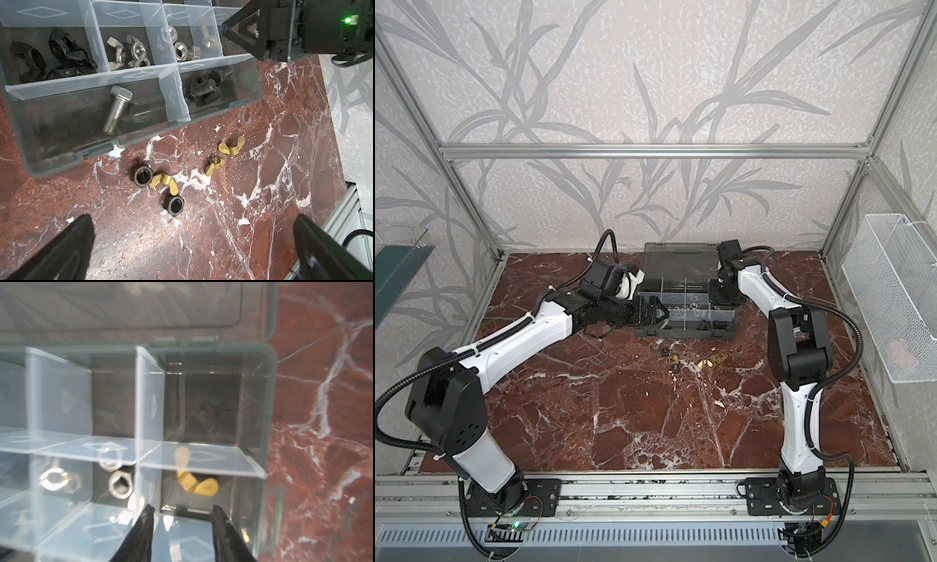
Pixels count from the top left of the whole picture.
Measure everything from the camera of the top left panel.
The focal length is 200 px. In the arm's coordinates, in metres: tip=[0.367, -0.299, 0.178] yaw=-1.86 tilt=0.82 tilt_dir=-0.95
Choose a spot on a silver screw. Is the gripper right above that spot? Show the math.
Silver screw: at (116, 109)
Going straight down, the gripper lands at: (114, 180)
Offset right in the image ~ -0.006 m
Offset up in the image ~ 0.074 m
Image right, in the arm's axes = (cos(yaw), sin(yaw)) = (cos(-1.86), sin(-1.86)) = (-0.285, -0.958)
Image up, in the arm's axes = (-sin(yaw), cos(yaw)) = (0.958, -0.285)
Move = offset right * image right + offset up * image up = -0.006 * (-0.285, -0.958) + 0.074 * (0.958, -0.285) = (0.073, -0.015) m
Target = tip + move = (0.367, -0.299) + (0.073, -0.015) = (0.440, -0.314) m
Distance to move = sqrt(0.073**2 + (-0.015)**2) = 0.075 m
Lined up (within 0.02 m)? 0.075 >= 0.02, so no
